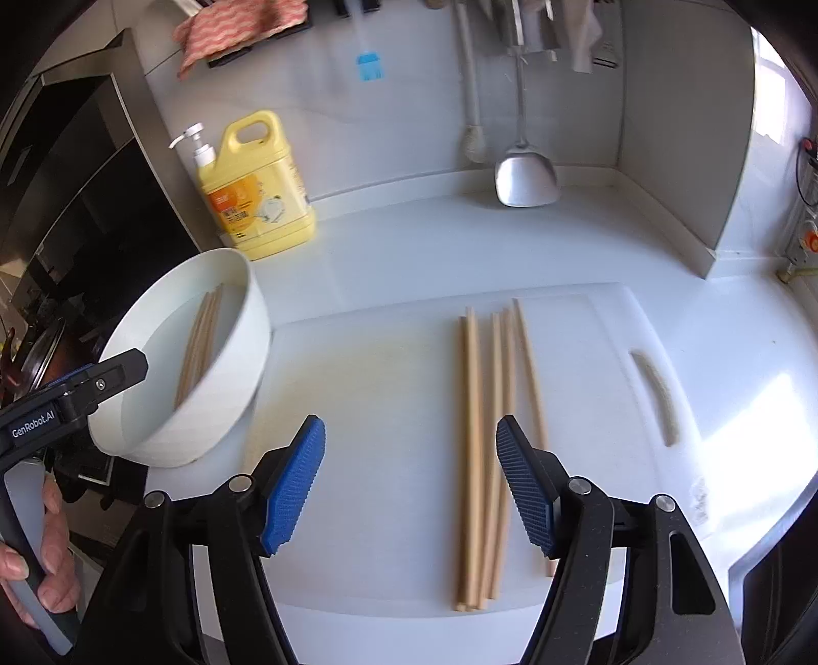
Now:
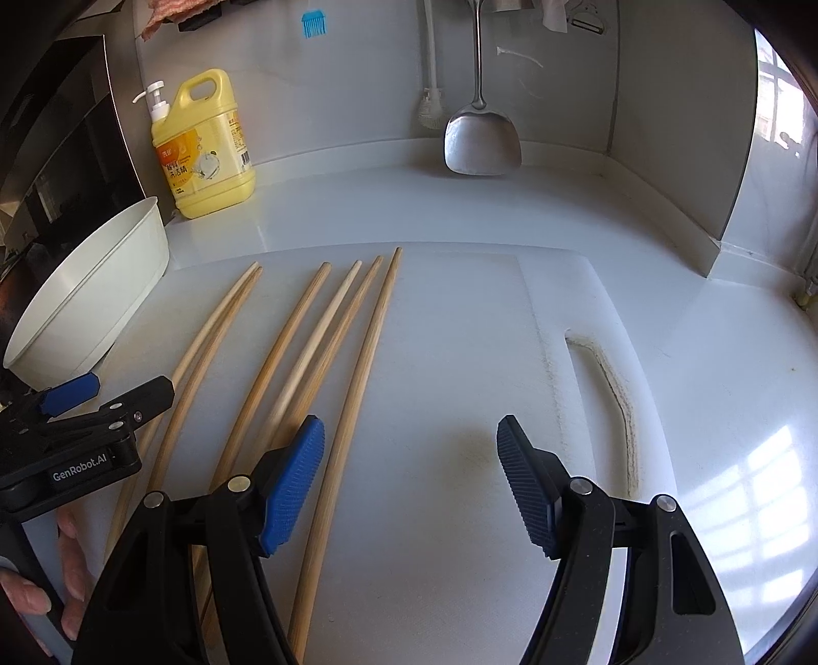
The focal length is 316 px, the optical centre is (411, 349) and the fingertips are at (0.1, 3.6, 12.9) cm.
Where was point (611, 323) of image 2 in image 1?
[651, 337]
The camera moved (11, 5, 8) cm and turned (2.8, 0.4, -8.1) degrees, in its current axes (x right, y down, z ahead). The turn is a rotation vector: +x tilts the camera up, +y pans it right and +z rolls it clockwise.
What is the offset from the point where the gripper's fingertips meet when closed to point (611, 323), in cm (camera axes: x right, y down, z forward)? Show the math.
Match in image 1: (651, 337)
Lens distortion: too large to triangulate
Depth by eye ≈ 16.3 cm
Right of the camera ≈ 12.1 cm
Down from the camera ≈ -1.6 cm
From the fingertips = (right, down, depth) - fingertips = (12.1, -1.6, 16.3) - (0.1, 3.6, 12.9) = (12.0, -5.2, 3.4) cm
Would closing now pinch that exact spot? no
